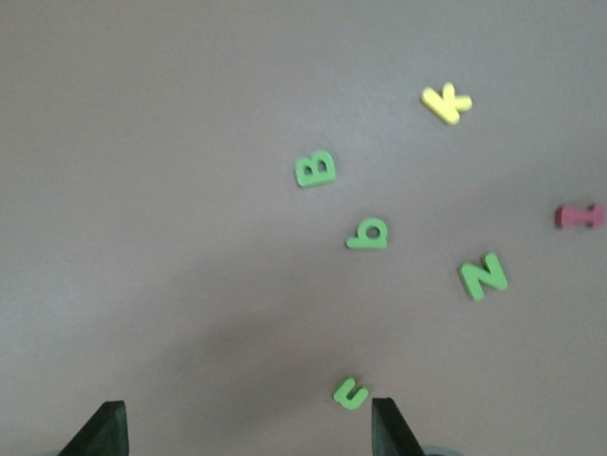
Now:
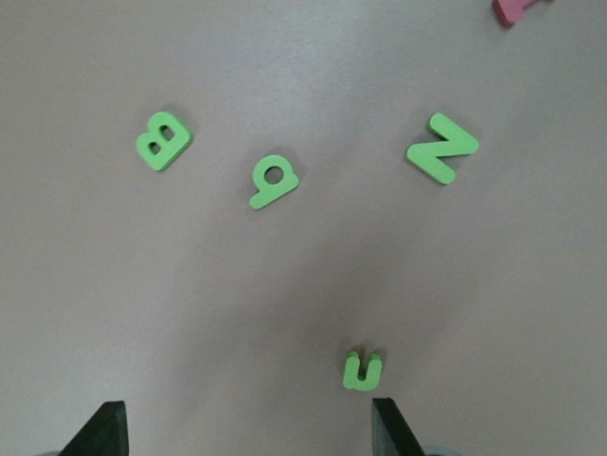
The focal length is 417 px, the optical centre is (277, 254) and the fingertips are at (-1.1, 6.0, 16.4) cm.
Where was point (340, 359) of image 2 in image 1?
[341, 377]
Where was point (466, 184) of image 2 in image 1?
[487, 306]
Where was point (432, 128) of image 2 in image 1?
[484, 260]
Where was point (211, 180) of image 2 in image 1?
[330, 211]
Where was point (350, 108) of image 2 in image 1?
[442, 218]
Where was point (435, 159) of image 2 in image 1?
[476, 280]
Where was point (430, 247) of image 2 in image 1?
[442, 333]
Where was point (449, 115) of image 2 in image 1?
[498, 258]
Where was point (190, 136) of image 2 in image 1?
[335, 177]
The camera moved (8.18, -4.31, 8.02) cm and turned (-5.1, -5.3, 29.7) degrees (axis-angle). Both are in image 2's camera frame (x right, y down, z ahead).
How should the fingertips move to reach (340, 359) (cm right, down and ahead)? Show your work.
Match in image 1: (341, 377)
Lens distortion: small
Without the rotation = (341, 377) rotated by (5.1, 5.3, -29.7) degrees = (422, 284)
Parallax in x = 422 - 340 = 82 px
Pixels from centre = 422 - 277 = 145 px
Depth = (focal length * move right - pixels from centre * move ahead) / parallax = (417 * 8.18 - 145 * 8.02) / 82 = (3411.06 - 1162.9) / 82 = 2248.16 / 82 = 27.4 cm
Right of the camera = (x - centre x) * depth / focal length = (340 - 277) * 27.4 / 417 = 4.1 cm
Down from the camera = (y - centre y) * depth / focal length = (359 - 254) * 27.4 / 417 = 6.9 cm
Offset = (right, down, depth) - fingertips = (4.1, 6.9, 27.4) - (-1.1, 6.0, 16.4) = (5.2, 0.9, 11.0) cm
Would closing now pinch that exact spot? no
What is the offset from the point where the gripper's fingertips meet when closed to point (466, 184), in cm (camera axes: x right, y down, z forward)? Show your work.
Match in image 1: (487, 306)
Lens distortion: small
Without the rotation = (487, 306) rotated by (5.1, 5.3, -29.7) degrees = (526, 145)
Parallax in x = 526 - 466 = 60 px
Pixels from centre = 526 - 277 = 249 px
Depth = (focal length * move right - pixels from centre * move ahead) / parallax = (417 * 8.18 - 249 * 8.02) / 60 = (3411.06 - 1996.98) / 60 = 1414.08 / 60 = 23.6 cm
Right of the camera ~ 10.8 cm
Down from the camera ~ -4.0 cm
Offset = (right, down, depth) - fingertips = (10.8, -4.0, 23.6) - (-1.1, 6.0, 16.4) = (11.9, -10.0, 7.2) cm
Would closing now pinch that exact spot? no
